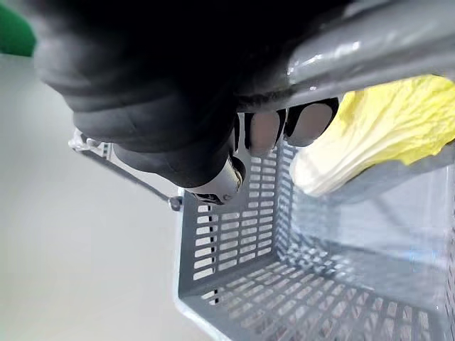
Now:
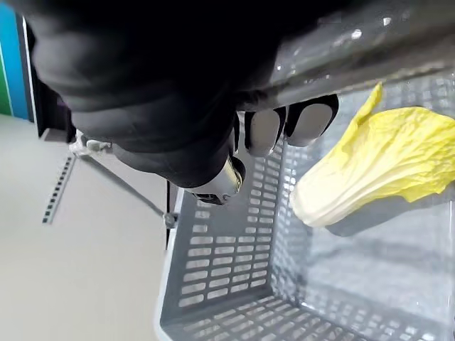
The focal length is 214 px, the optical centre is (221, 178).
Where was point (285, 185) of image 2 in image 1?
hidden
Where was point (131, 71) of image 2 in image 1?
on the gripper
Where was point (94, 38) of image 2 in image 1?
on the gripper
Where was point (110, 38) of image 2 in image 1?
on the gripper
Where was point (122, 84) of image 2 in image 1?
on the gripper
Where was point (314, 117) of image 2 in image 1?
on the gripper
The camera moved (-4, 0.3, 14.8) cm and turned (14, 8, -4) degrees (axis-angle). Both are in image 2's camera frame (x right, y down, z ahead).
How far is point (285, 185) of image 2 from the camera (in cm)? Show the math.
In image 1: hidden, so can't triangulate
Depth: about 33.6 cm
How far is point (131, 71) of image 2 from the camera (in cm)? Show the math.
In image 1: it moves with the camera, so can't triangulate
Depth: about 4.5 cm
